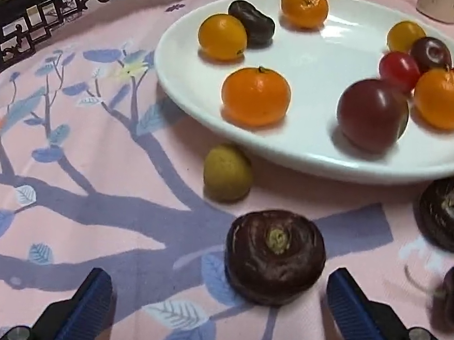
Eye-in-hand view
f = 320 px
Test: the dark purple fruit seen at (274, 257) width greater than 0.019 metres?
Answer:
yep
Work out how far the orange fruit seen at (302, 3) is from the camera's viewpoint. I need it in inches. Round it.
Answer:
10
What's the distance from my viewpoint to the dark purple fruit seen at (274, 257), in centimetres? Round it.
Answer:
12
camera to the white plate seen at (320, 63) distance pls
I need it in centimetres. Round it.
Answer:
23
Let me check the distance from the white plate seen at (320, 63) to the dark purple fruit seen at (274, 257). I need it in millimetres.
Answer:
179
